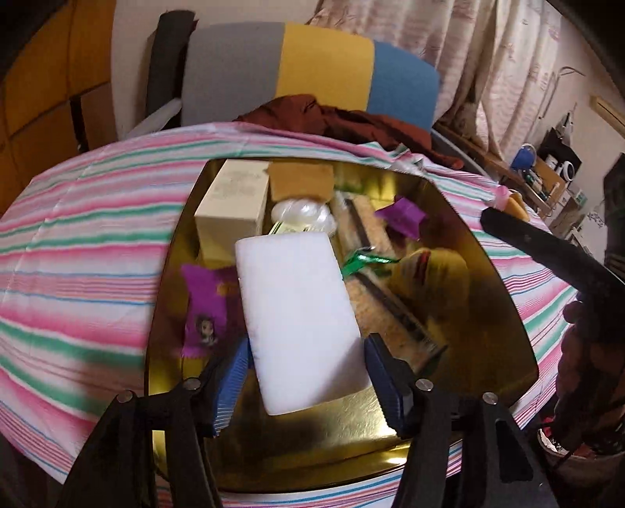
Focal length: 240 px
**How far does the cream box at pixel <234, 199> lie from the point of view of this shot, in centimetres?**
About 17.8 cm.

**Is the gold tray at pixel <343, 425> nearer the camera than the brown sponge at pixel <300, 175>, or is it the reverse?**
The gold tray is closest.

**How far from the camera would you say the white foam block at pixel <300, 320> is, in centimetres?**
About 11.8 cm from the camera.

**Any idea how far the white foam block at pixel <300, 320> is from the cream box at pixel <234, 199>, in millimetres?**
It comes to 114 mm.

